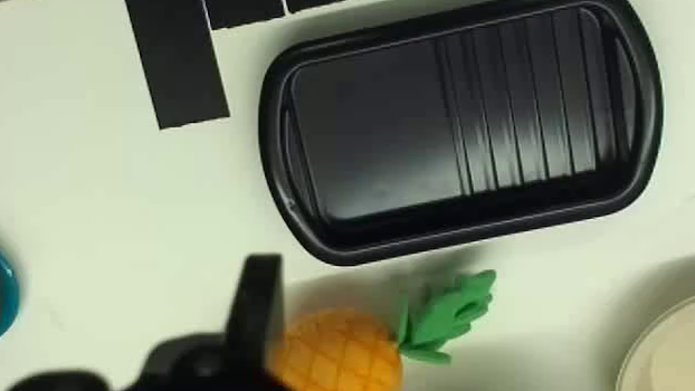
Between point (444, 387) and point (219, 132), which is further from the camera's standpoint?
point (444, 387)

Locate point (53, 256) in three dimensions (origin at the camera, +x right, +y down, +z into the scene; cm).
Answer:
(-21.2, 4.4, 59.0)

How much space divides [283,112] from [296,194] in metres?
0.057

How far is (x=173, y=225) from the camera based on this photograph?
1.908 ft

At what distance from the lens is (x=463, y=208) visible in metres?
0.563

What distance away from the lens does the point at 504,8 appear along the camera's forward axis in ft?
1.709

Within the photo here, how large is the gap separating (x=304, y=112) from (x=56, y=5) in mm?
177

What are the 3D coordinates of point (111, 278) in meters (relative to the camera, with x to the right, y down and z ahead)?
(-0.172, 0.060, 0.595)

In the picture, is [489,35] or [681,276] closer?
[489,35]

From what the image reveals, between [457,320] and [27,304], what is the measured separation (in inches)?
12.34

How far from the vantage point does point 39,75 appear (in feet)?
1.807

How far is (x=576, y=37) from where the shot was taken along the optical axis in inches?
20.91

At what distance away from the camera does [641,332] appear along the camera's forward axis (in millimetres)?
567

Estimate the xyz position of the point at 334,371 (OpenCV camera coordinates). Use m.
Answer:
(-0.008, 0.114, 0.534)

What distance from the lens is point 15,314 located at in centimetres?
59.7

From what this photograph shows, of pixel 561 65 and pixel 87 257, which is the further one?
pixel 87 257

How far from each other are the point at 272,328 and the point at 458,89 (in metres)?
0.430

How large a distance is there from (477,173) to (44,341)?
1.125 feet

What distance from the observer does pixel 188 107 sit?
556 millimetres

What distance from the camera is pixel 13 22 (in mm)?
540

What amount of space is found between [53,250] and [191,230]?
0.102 meters
